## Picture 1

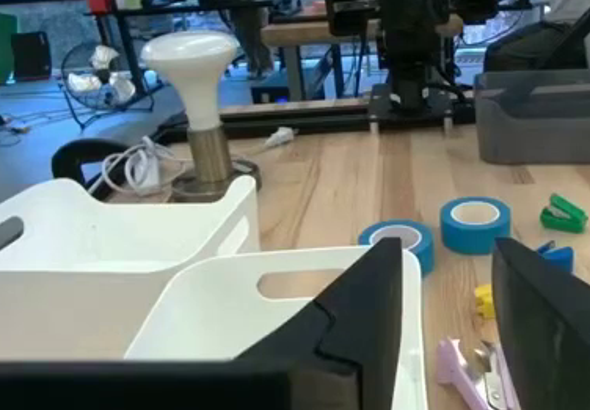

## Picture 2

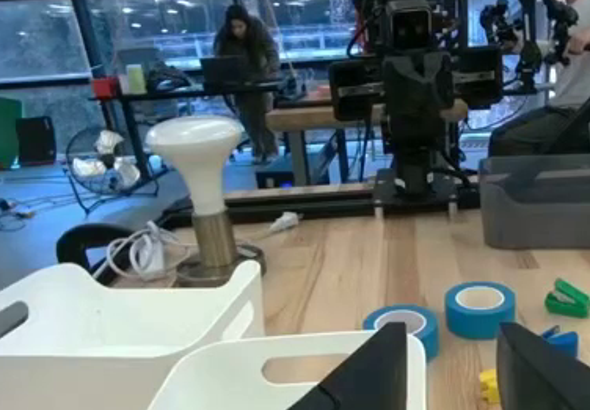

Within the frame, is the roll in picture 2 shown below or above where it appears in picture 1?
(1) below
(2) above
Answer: (1) below
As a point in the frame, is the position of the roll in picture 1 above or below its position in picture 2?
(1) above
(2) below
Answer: (1) above
